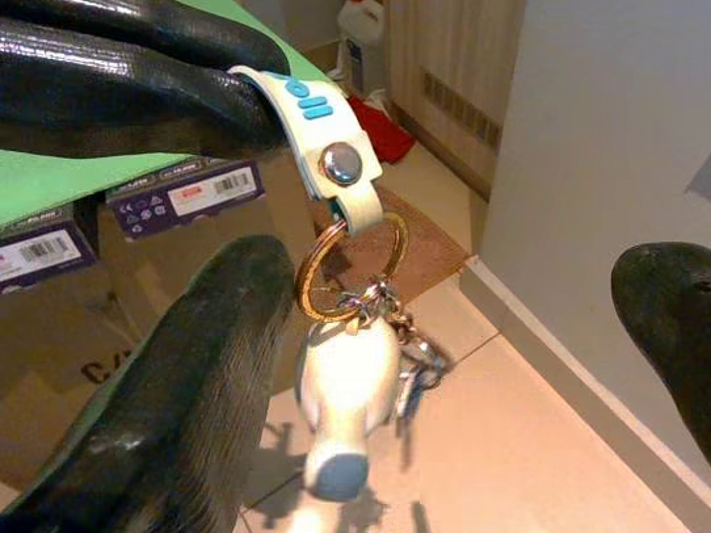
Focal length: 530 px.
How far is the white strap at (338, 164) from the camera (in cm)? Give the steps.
Real size ≈ 3.4 cm
Edge pixels: (280, 75), (376, 222)
Apparent size = √((376 − 280)² + (222 − 75)²) = 176 px
Distance from the camera = focal length × real size ÷ apparent size = 530 × 3.4 ÷ 176 = 10.2 cm
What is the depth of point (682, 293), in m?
0.082
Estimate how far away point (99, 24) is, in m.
0.095
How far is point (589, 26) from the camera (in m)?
0.548
